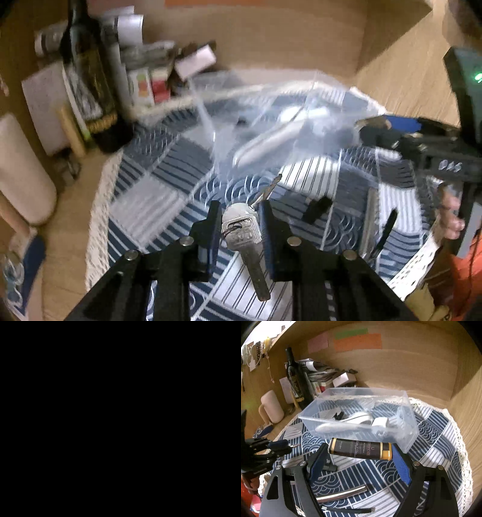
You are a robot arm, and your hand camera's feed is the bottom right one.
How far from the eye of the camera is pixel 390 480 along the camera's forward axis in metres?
0.14

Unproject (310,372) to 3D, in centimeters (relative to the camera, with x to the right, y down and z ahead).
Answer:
(-20.6, -20.7, 31.4)

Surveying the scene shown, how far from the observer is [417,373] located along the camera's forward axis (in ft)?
0.86

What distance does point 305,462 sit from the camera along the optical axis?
71 mm

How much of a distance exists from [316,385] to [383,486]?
1.310 feet

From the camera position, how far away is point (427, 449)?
173 millimetres

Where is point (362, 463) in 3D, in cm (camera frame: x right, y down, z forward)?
(0.7, 8.6, 17.3)

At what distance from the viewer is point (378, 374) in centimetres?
33.3

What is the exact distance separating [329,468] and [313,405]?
0.17m

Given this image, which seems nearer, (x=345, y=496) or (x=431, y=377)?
(x=345, y=496)

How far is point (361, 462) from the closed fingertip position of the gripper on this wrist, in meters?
0.07

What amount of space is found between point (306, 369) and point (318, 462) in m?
0.38

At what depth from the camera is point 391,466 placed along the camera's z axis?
6.35 inches

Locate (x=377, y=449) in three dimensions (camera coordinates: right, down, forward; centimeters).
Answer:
(2.2, 3.5, 10.9)

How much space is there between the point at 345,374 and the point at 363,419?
205 mm

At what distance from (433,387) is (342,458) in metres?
0.40

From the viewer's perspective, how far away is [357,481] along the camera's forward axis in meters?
0.15

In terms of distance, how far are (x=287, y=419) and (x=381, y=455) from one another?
16.41 inches

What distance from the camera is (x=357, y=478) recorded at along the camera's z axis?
150mm

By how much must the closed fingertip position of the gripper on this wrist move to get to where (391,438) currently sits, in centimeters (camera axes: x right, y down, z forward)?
(5.5, -0.7, 2.5)

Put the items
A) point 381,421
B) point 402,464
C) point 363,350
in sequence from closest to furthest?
point 402,464 → point 381,421 → point 363,350

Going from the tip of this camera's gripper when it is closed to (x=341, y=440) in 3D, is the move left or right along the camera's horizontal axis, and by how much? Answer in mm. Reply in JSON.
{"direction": "left", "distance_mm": 24}

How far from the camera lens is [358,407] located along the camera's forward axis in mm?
319

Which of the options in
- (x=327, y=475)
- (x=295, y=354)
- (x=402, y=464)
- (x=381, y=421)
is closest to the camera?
(x=402, y=464)

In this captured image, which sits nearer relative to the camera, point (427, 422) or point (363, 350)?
point (427, 422)

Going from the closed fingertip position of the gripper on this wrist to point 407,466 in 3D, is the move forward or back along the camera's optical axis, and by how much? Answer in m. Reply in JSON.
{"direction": "back", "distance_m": 0.062}

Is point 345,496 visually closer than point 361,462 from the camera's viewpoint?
Yes
